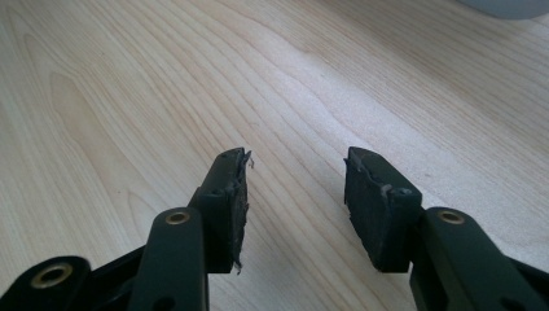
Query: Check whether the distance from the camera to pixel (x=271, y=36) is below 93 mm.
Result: no
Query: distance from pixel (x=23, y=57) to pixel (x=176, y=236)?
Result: about 263 mm
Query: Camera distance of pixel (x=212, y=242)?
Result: about 76 mm
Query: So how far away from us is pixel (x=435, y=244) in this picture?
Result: about 62 mm
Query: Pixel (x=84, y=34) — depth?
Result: about 213 mm
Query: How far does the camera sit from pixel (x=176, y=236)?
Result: about 64 mm
